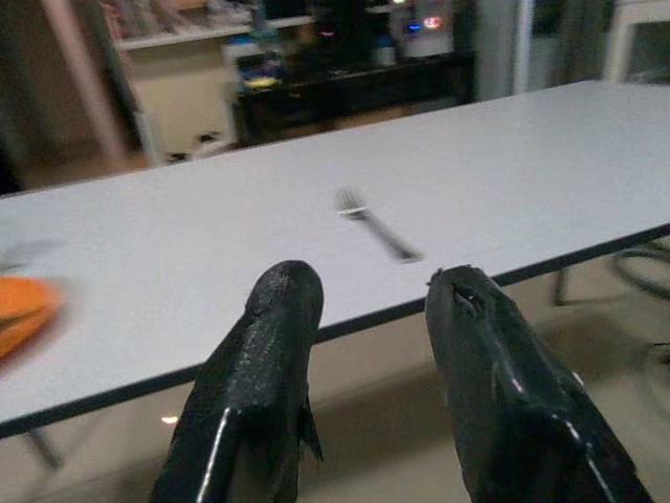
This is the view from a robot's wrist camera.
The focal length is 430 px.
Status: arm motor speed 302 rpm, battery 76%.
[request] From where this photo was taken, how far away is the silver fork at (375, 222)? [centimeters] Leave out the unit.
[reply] 46
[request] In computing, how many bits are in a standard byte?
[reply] Eight bits
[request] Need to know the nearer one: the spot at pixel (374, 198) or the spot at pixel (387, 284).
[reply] spot at pixel (387, 284)
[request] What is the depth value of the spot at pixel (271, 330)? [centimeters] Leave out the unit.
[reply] 7
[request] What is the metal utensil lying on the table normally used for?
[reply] Eating food
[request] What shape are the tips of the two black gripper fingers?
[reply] Rounded
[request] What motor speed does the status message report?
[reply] The reported arm motor speed is 302 rpm.
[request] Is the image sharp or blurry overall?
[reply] Somewhat blurry
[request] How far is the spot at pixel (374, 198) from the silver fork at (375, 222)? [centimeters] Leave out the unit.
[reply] 7
